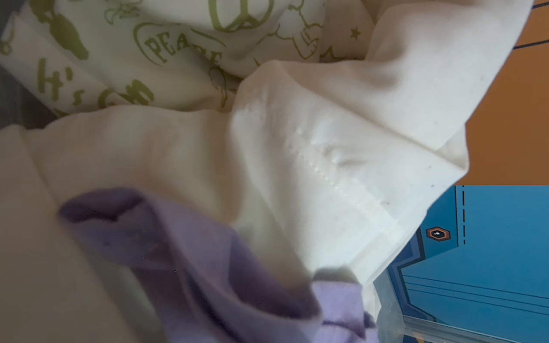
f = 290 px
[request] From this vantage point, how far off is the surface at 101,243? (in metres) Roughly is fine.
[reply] The depth is 0.08 metres.
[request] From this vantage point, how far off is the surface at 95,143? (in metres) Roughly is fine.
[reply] The depth is 0.10 metres.
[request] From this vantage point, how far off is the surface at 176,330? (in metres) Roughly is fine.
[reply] The depth is 0.09 metres.
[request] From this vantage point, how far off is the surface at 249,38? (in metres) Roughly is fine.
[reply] The depth is 0.16 metres.
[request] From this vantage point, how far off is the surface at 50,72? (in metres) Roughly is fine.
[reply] The depth is 0.12 metres.
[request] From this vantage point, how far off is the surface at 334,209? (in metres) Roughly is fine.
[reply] The depth is 0.11 metres.
